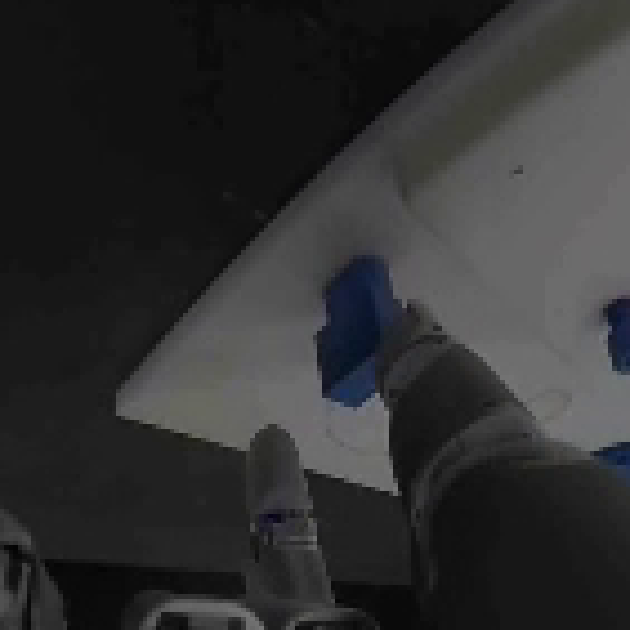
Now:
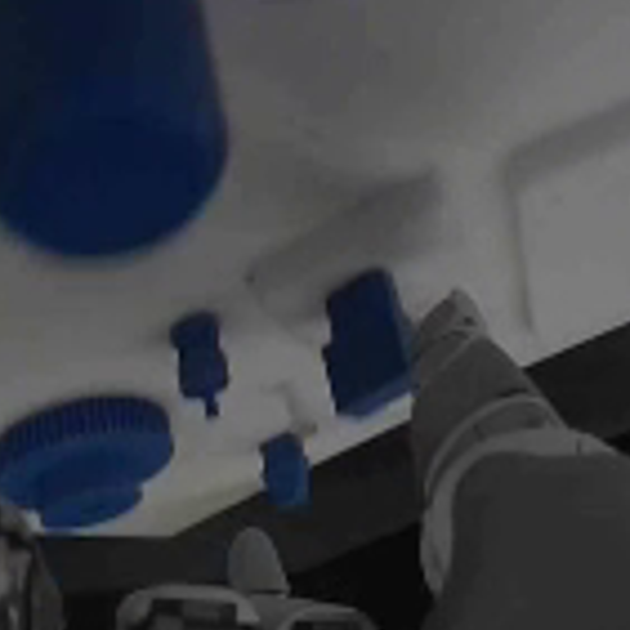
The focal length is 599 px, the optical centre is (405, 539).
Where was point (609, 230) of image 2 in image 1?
out of view
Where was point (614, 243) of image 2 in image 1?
out of view
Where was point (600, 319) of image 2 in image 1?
out of view
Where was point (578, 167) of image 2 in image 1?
out of view
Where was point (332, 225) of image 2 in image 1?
out of view
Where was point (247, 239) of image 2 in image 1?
out of view
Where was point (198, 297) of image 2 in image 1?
out of view
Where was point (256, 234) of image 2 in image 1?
out of view
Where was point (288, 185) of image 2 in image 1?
out of view
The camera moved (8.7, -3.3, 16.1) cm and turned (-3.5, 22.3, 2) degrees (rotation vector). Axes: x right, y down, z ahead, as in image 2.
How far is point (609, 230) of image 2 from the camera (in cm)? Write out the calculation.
Same point in image 1: out of view, so can't triangulate
Estimated depth ≈ 16.6 cm
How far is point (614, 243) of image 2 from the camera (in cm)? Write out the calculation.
Same point in image 1: out of view, so can't triangulate
Estimated depth ≈ 17.6 cm
